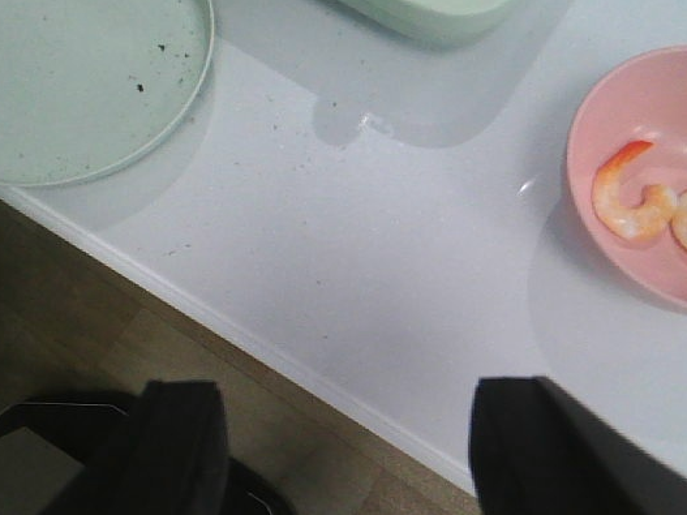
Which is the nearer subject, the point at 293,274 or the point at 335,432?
the point at 293,274

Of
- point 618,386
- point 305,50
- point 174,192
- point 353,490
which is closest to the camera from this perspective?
point 618,386

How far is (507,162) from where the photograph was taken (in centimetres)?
36.5

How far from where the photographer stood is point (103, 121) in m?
0.36

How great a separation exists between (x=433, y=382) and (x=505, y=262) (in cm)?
7.6

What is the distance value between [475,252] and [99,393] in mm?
965

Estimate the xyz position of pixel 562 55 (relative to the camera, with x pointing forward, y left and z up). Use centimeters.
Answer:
(38.6, -13.0, 12.0)

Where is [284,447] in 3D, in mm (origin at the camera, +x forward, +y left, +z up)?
(1106, 101, -327)

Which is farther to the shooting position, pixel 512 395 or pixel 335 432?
pixel 335 432

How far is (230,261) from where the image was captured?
13.45 inches

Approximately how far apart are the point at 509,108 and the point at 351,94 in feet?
0.30

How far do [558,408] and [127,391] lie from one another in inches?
44.89

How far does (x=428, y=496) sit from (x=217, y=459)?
3.476 feet

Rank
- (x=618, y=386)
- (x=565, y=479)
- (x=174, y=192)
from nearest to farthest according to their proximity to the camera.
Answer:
1. (x=565, y=479)
2. (x=618, y=386)
3. (x=174, y=192)

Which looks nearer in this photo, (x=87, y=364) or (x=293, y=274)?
(x=293, y=274)

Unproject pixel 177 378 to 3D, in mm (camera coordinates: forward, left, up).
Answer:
(1141, 294, -215)

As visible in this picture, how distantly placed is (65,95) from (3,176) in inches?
2.26

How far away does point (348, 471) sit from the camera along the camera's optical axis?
1.09 m

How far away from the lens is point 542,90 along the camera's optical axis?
0.38 meters

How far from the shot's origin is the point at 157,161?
0.36m

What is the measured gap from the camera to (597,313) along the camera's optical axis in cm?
34.0

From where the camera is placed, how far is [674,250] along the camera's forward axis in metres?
0.34

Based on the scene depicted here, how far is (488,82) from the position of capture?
1.246 ft
